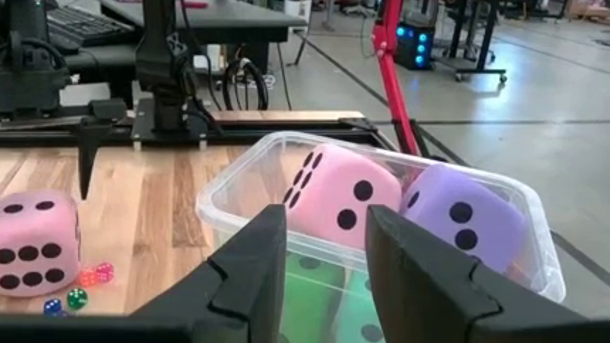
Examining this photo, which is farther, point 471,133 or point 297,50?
point 297,50

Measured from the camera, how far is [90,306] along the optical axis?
1.430 feet

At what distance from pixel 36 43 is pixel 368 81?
3896mm

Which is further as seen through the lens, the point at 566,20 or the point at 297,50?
the point at 566,20

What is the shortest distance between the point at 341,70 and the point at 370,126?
11.972ft

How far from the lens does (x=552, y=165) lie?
3.06m

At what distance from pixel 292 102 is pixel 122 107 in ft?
9.86

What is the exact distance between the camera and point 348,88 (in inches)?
152.19

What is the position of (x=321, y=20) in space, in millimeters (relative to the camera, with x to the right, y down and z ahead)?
(202, -1909, 5741)

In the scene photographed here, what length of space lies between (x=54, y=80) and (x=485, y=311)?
1.439 ft

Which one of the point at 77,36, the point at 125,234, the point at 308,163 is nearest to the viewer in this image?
the point at 308,163

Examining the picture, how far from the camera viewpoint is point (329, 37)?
5576mm

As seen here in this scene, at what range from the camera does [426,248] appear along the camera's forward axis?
0.270 ft

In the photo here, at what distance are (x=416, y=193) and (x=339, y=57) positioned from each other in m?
4.61

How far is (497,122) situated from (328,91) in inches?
53.26

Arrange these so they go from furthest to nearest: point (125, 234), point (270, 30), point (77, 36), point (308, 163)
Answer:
point (270, 30), point (77, 36), point (125, 234), point (308, 163)

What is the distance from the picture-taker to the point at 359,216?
383 millimetres

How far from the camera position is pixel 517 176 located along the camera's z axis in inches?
112.67

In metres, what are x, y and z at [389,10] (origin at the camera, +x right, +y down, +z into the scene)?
(0.113, -0.216, 0.612)

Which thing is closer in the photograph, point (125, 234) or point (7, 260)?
point (7, 260)

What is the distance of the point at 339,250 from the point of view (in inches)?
12.13

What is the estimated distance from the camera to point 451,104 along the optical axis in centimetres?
399.9

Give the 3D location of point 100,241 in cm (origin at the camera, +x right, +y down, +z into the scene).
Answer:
(-23.6, 8.0, 52.4)
